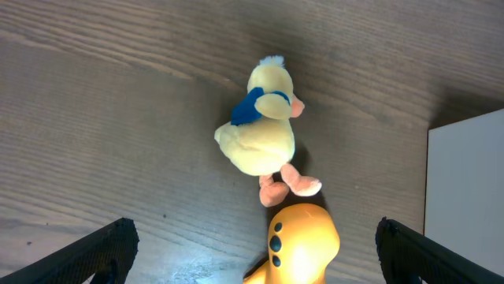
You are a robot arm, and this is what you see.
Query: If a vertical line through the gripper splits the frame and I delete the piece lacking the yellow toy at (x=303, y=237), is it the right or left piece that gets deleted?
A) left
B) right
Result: A)
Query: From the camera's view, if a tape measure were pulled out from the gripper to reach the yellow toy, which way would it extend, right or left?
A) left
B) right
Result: B)
